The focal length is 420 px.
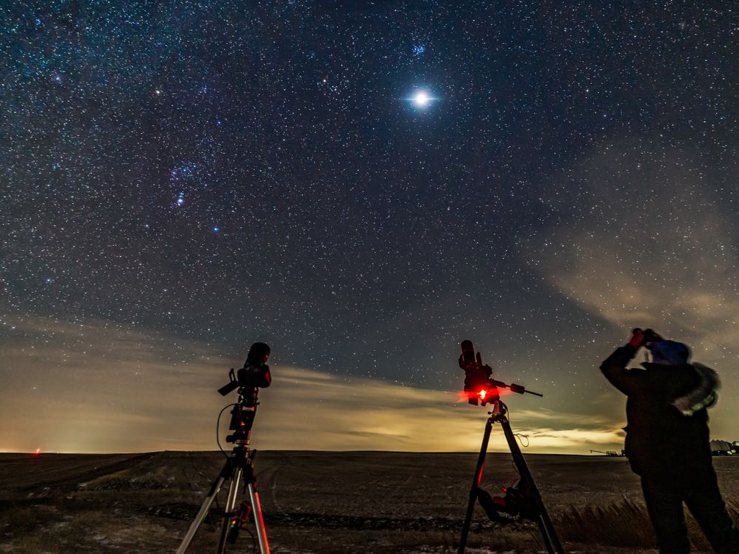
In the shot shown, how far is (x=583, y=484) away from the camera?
23.7 m

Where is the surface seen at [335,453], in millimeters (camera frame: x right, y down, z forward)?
(-4457, 23897, 56711)

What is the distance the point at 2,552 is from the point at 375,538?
5676 millimetres

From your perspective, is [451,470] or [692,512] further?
[451,470]

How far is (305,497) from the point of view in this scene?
15.4 m

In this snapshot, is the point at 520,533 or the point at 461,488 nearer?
the point at 520,533

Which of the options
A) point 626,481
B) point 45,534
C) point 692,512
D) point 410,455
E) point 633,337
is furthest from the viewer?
point 410,455

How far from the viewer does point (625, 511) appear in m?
7.35

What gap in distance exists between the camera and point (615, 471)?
104 ft

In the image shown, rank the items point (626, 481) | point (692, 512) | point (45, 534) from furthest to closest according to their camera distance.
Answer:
point (626, 481)
point (45, 534)
point (692, 512)

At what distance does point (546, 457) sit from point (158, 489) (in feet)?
213

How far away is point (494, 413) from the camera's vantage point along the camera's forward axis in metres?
3.80

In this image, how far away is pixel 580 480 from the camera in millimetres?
26246

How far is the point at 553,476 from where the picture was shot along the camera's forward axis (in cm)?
2926

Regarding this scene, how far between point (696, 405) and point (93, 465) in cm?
3936

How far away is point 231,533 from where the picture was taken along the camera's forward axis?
11.6ft

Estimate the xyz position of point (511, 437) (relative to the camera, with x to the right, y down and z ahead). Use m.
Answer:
(1.22, 1.38, 3.54)

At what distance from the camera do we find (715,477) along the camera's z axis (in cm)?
302

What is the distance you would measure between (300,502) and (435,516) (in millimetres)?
5028

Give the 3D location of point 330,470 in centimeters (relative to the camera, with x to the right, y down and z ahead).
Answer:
(-274, 1395, 3023)

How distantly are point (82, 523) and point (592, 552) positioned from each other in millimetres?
9399

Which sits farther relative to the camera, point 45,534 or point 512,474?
point 512,474

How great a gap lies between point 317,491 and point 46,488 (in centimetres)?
1116
